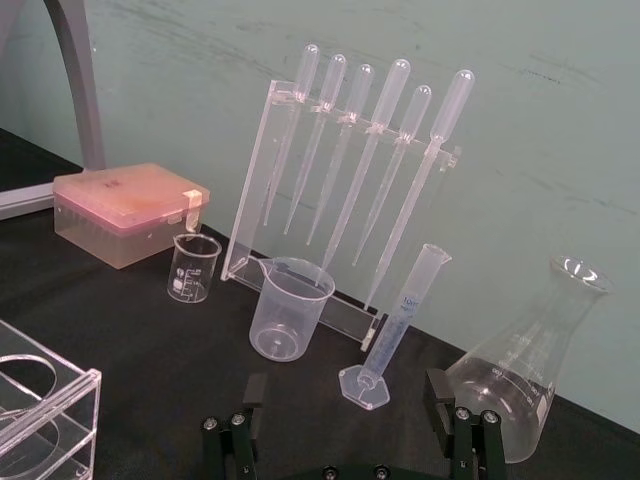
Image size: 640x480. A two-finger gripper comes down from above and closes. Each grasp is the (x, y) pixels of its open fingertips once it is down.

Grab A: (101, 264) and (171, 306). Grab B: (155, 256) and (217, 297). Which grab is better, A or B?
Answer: B

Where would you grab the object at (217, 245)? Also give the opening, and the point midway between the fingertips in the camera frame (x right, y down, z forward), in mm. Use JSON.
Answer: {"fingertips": [[162, 256], [222, 291]], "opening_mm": 66, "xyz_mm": [-115, 24, 342]}

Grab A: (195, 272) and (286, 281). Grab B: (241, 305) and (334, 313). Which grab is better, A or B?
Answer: B

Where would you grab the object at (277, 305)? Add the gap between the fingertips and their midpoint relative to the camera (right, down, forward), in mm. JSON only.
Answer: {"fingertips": [[238, 287], [335, 321]], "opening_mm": 82, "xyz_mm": [-30, 46, 315]}

